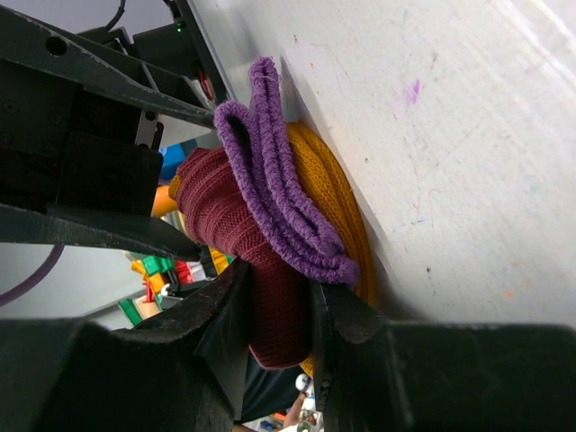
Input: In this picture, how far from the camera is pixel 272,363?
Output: Around 116 millimetres
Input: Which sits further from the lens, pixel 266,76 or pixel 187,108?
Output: Pixel 187,108
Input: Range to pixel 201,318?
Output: Around 77 millimetres
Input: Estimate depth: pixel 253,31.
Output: Around 149 millimetres
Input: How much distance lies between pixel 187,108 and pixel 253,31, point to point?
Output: Around 43 millimetres
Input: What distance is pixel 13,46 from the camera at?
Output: Around 148 millimetres
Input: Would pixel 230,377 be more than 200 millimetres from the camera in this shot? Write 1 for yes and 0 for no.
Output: 0
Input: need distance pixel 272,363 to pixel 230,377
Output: Around 28 millimetres
